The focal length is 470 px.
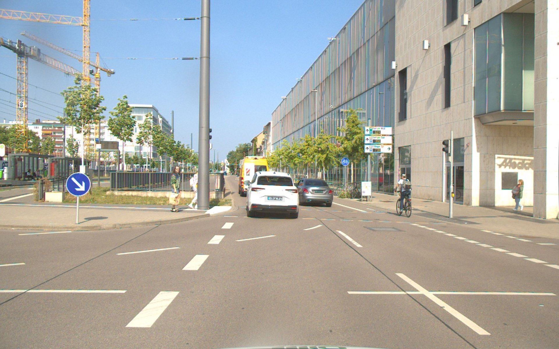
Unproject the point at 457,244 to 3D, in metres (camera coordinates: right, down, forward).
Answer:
(4.30, 1.72, 11.63)

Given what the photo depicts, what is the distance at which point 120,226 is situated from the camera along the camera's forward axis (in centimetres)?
1278

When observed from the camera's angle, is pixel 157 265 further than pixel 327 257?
No

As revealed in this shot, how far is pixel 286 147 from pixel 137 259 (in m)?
67.9

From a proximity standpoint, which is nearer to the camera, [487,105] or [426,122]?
[487,105]

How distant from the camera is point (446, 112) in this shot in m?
28.2

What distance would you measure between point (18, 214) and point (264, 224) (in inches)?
299

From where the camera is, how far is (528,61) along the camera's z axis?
2274cm

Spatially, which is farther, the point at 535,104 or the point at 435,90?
the point at 435,90

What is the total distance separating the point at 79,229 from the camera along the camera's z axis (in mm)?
12138

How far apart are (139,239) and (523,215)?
55.3 ft

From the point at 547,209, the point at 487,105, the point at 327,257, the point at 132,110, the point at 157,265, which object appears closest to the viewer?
the point at 157,265

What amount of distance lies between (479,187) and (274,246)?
18117mm

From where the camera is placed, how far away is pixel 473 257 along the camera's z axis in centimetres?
970

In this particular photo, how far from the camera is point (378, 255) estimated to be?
962 centimetres

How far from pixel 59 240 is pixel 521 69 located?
21.4 m

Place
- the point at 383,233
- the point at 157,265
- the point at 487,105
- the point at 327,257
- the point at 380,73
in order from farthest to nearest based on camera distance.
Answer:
1. the point at 380,73
2. the point at 487,105
3. the point at 383,233
4. the point at 327,257
5. the point at 157,265

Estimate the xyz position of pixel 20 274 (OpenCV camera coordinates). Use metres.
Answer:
(-3.98, 1.49, 7.10)

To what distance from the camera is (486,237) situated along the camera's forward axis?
1342 cm

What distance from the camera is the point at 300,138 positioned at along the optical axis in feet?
183

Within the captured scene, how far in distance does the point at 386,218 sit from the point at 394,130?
18.7 m

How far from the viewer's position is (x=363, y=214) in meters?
20.5

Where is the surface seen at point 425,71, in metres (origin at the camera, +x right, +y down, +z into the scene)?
(9.35, -6.29, 31.10)
